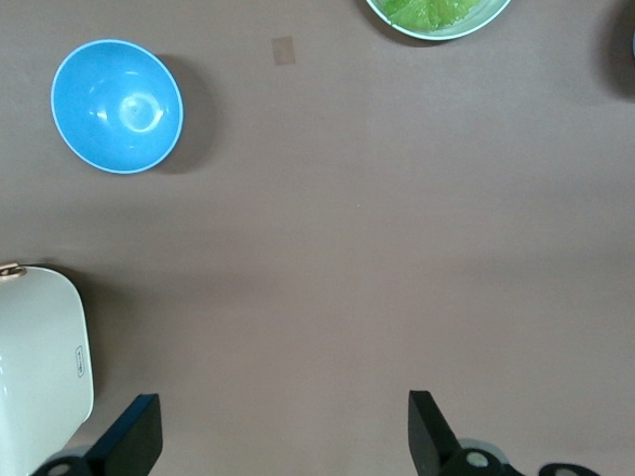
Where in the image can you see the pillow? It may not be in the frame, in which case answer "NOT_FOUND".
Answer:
NOT_FOUND
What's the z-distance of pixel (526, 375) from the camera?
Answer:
60.2 centimetres
